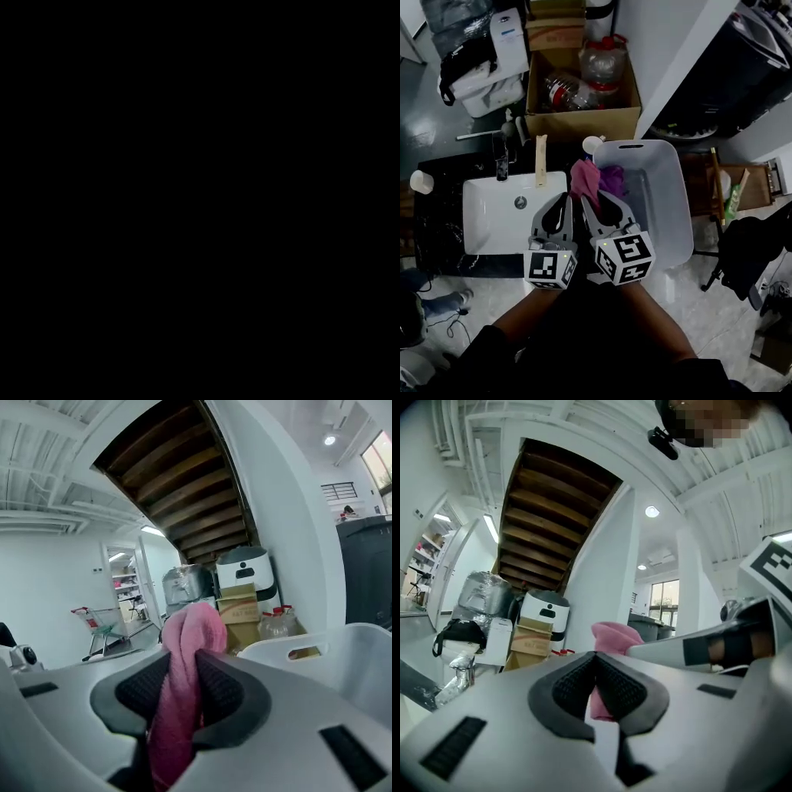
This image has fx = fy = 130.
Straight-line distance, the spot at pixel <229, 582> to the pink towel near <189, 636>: 116 centimeters.
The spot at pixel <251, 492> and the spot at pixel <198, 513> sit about 73 centimeters from each other.
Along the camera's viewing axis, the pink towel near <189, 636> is 10 centimeters out.
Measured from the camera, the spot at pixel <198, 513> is 159 centimeters away.
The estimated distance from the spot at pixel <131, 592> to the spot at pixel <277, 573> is 516 centimeters.
